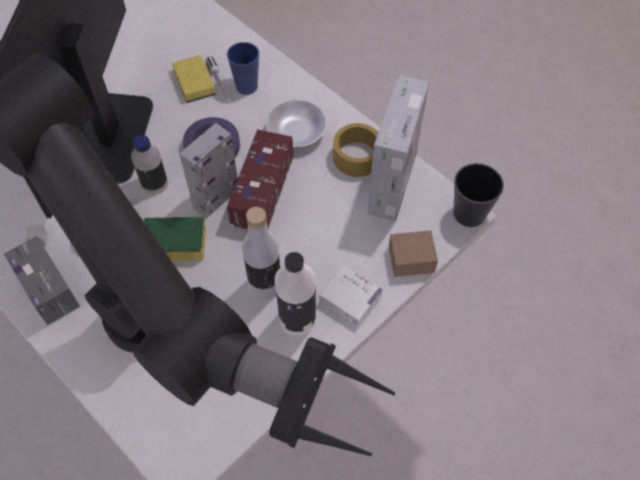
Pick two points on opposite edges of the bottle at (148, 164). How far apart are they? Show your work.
Physical size ≈ 4.9 cm
Opposite edges: (135, 169), (161, 160)
Apparent size = √((161 - 135)² + (169 - 160)²) = 28 px
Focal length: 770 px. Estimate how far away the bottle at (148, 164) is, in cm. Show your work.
Depth = focal length · physical size / apparent size = 770 · 4.9 / 28 = 134.8 cm
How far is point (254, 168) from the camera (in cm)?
142.9
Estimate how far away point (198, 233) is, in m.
1.388
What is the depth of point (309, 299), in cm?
122.7
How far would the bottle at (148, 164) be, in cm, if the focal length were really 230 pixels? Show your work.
Depth = focal length · physical size / apparent size = 230 · 4.9 / 28 = 40.2 cm
